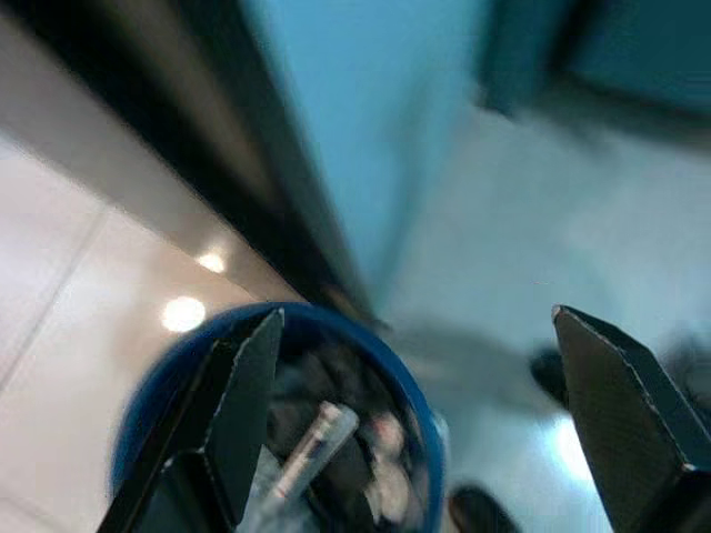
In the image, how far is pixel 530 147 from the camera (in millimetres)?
820

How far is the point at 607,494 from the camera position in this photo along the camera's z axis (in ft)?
0.272

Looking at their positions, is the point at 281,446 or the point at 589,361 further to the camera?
the point at 281,446

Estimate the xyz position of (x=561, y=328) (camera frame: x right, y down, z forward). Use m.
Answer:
(0.048, 0.015, 0.110)

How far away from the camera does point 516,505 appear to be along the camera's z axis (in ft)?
1.963

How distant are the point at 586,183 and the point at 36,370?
3.235ft

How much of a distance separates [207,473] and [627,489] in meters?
0.070

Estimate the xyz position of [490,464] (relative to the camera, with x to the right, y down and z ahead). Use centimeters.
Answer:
(17.5, 27.5, 61.6)

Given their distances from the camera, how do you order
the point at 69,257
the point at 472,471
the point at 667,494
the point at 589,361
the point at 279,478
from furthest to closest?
the point at 69,257 → the point at 472,471 → the point at 279,478 → the point at 589,361 → the point at 667,494

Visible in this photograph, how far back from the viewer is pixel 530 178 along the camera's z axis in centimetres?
79.9

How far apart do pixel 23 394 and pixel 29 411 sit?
0.030m

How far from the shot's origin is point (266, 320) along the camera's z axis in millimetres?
101

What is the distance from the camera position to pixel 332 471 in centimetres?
46.6

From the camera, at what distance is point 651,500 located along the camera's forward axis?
0.228 ft

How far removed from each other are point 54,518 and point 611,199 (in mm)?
1019

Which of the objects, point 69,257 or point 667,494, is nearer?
point 667,494

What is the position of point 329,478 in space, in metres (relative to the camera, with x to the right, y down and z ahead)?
(-0.036, 0.223, 0.466)

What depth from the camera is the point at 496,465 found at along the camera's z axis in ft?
2.017

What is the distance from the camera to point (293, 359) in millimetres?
478

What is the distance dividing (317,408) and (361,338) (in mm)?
121

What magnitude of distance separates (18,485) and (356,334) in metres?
0.632

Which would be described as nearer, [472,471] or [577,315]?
[577,315]

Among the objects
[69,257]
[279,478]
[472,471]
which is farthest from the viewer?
[69,257]
